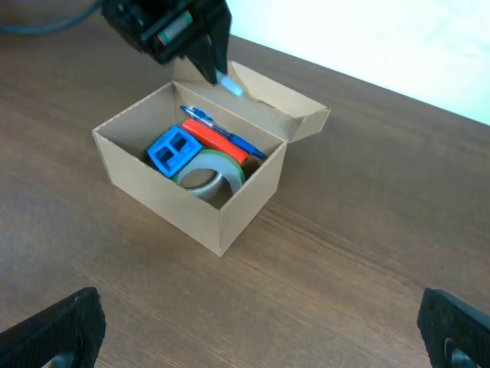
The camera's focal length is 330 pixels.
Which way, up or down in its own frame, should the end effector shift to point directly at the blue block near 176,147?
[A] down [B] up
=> [A] down
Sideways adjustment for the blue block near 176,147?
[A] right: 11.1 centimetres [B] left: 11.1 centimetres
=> [B] left: 11.1 centimetres
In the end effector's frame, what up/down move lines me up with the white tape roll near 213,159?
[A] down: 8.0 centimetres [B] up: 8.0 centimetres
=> [A] down: 8.0 centimetres
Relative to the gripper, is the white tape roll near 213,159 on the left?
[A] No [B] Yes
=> [B] Yes
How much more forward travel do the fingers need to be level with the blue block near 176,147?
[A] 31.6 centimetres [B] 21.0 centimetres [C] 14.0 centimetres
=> [A] 31.6 centimetres
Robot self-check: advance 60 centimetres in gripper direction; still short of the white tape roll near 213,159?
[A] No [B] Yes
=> [A] No
